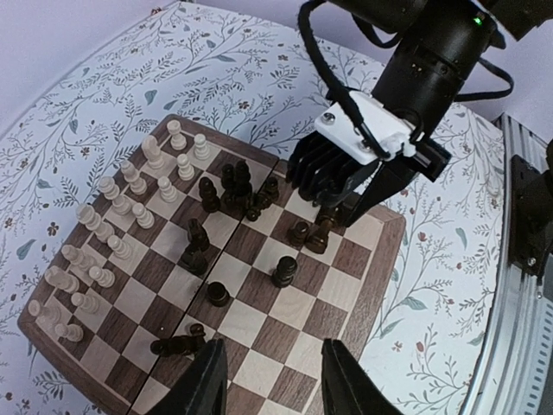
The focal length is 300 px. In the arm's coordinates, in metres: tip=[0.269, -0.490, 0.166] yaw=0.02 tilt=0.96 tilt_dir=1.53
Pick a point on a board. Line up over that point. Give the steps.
Board: at (273, 328)
Spot straight below the gripper: (260, 353)
Gap right in the image: about 0.009 m
Gap up in the image: about 0.021 m
Image right, in the arm's axes = (cos(yaw), sin(yaw)) = (cos(0.02), sin(0.02)) = (1.000, 0.020)
Image up, in the arm's axes = (-sin(yaw), cos(yaw)) = (-0.020, 1.000)
Move = gap right * image right + gap up * image up = 0.009 * (1.000, 0.020) + 0.021 * (-0.020, 1.000) = (0.009, 0.021) m
Goal = tip + move = (0.269, -0.490) + (0.009, 0.021) = (0.278, -0.469) m
Distance to move = sqrt(0.009^2 + 0.021^2) = 0.023 m
Lined up already (within 0.02 m)? 0.023 >= 0.02, so no
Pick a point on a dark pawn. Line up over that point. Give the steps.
Dark pawn: at (208, 192)
Spot straight below the gripper: (260, 353)
Gap right in the image: about -0.047 m
Gap up in the image: about 0.124 m
Image right, in the arm's axes = (cos(yaw), sin(yaw)) = (cos(0.02), sin(0.02)) = (1.000, 0.020)
Image up, in the arm's axes = (-sin(yaw), cos(yaw)) = (-0.020, 1.000)
Move = gap right * image right + gap up * image up = -0.047 * (1.000, 0.020) + 0.124 * (-0.020, 1.000) = (-0.049, 0.123) m
Goal = tip + move = (0.269, -0.490) + (-0.049, 0.123) = (0.220, -0.367) m
Distance to move = sqrt((-0.049)^2 + 0.123^2) = 0.132 m
Lined up already (within 0.02 m)? 0.132 >= 0.02, so no
